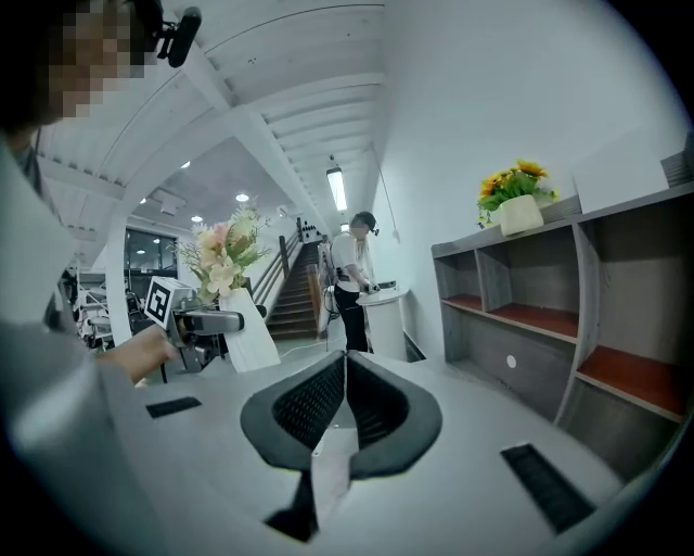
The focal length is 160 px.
[request] In this picture, how far from the camera is pixel <300, 329>? Give it in centimeters. Round it. Reply in plain English.
[reply] It's about 286 cm away.
[request] Work out how far pixel <293, 130> is from the camera's viewpoint. Give it in centimeters. Round it. Reply in plain English.
[reply] Roughly 136 cm.
[request] Estimate how far from the lens pixel <354, 172> is. Give it in centimeters. Round it. Reply in plain English.
[reply] Maybe 234 cm.
[request] From the camera, how far is pixel <311, 244>? Give it in centimeters. Round it. Reply in plain English.
[reply] 394 cm from the camera.
[request] Tell me the distance from the viewpoint to pixel <356, 190>. Give it in centimeters. Round it. Reply in plain English.
[reply] Approximately 292 cm.
